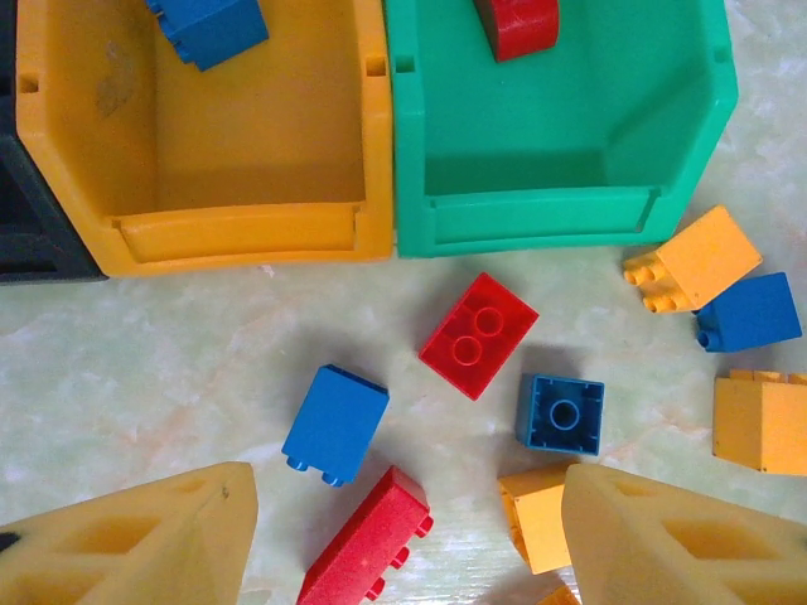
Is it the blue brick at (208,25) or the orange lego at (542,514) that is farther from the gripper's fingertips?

the blue brick

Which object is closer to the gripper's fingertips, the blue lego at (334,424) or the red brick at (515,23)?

the blue lego

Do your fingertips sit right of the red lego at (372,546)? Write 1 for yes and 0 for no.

1

